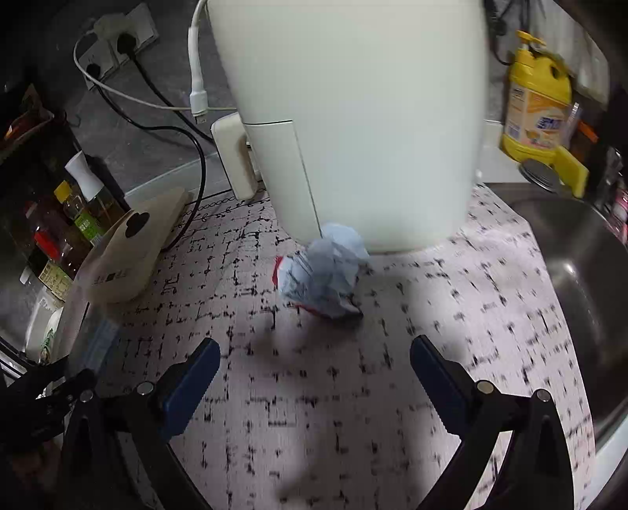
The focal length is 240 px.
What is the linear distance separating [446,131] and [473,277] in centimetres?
12.6

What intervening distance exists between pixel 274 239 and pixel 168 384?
0.680 feet

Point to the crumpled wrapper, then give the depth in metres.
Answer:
(324, 275), 0.164 metres

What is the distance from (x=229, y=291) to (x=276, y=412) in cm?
12.6

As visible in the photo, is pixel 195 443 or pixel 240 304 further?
pixel 240 304

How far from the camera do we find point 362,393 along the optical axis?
0.15 meters

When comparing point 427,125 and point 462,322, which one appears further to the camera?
point 462,322

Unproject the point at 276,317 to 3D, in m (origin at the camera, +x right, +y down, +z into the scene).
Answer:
(-0.032, 0.042, 0.202)

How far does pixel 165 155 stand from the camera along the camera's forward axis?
342 mm

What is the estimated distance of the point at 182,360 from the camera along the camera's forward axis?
0.628 ft

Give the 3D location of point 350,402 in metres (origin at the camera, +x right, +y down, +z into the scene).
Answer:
(0.025, 0.093, 0.148)

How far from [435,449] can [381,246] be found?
0.547ft

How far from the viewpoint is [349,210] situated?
17.2cm

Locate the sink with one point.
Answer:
[581, 275]

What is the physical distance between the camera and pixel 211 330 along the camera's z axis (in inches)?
8.10

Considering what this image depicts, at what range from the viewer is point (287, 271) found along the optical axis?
0.16m

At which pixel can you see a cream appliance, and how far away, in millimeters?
(353, 118), 116 millimeters

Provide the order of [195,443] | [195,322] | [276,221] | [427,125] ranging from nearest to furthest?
1. [427,125]
2. [195,443]
3. [195,322]
4. [276,221]

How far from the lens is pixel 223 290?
0.23m

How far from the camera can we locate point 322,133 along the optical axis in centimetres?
12.7

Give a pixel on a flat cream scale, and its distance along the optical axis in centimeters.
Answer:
(130,259), 26.7 centimeters
